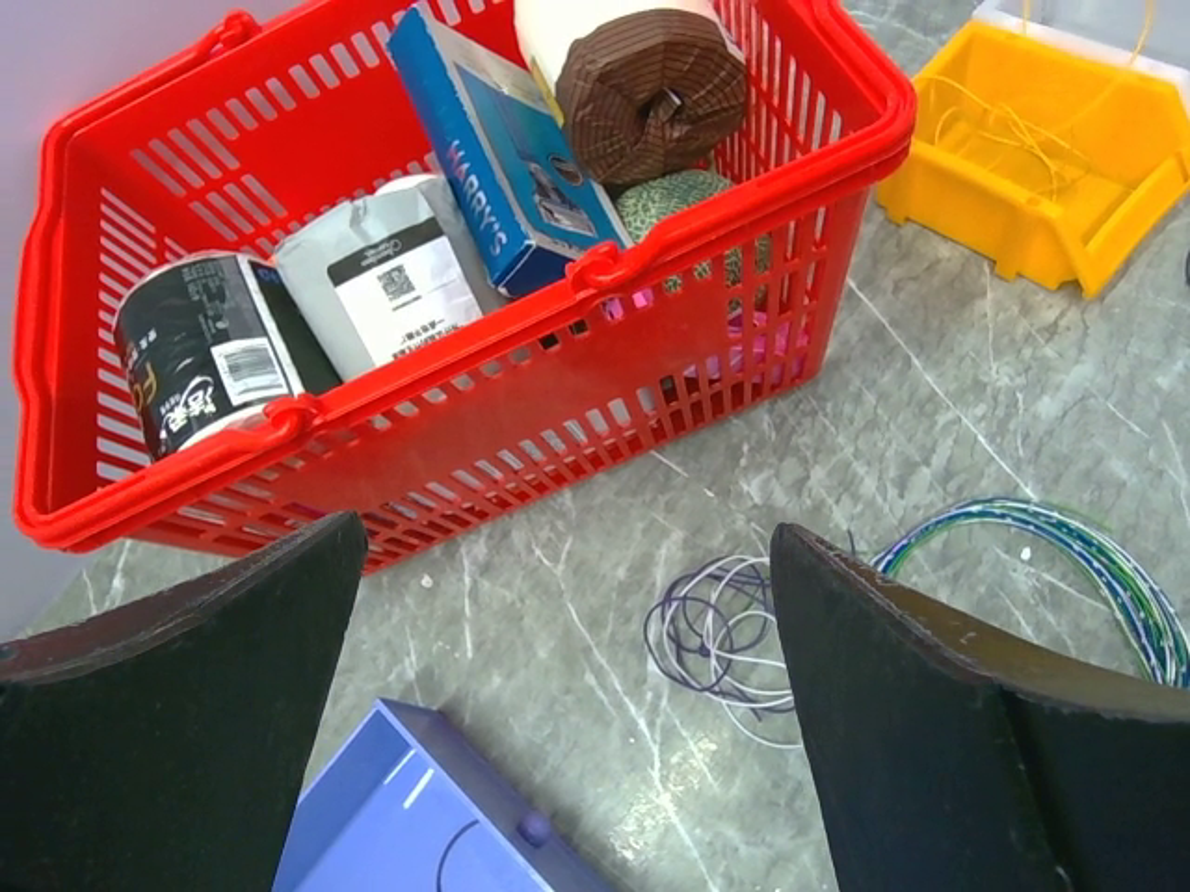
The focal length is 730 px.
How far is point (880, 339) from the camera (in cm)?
51.5
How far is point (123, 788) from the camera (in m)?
0.076
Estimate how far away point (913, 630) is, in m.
0.089
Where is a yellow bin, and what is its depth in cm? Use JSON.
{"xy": [1051, 157], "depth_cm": 52.7}
